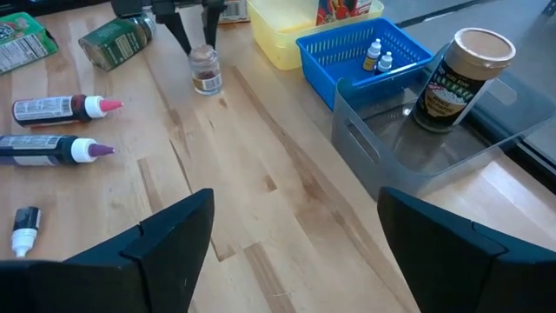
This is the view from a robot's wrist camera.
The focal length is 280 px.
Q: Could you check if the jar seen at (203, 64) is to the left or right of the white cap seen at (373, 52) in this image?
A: left
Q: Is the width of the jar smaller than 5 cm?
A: Yes
